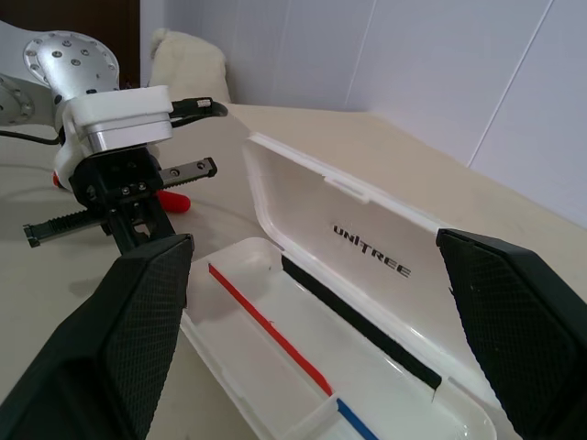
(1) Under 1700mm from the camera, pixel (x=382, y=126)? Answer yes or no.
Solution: yes
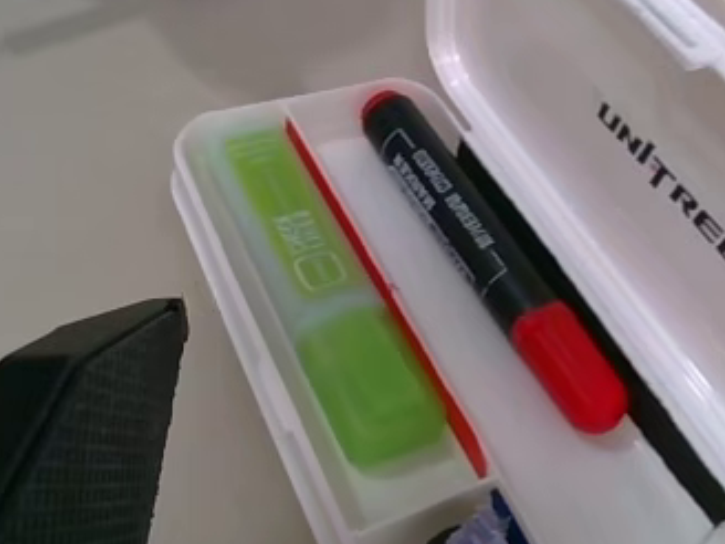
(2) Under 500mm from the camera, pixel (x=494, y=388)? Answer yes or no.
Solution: yes
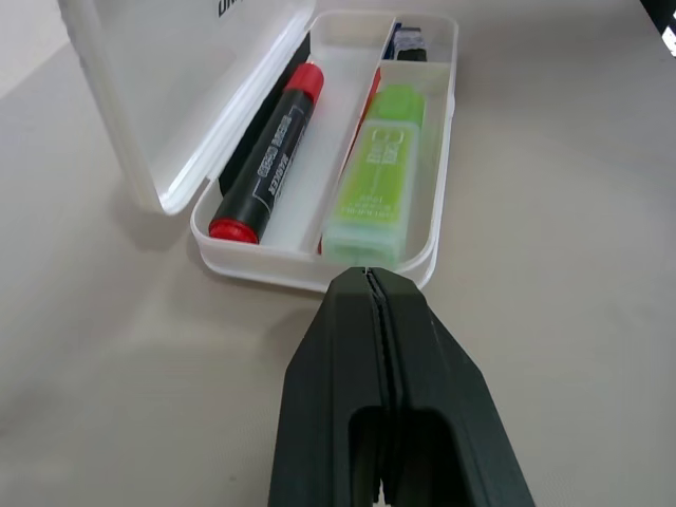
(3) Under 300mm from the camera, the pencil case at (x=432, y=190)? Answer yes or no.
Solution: yes
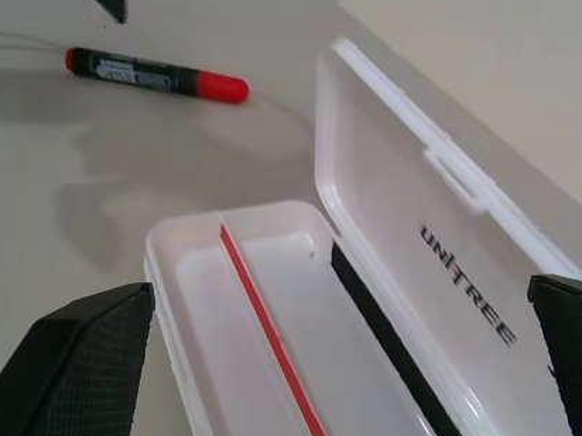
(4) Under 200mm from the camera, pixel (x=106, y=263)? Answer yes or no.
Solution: no
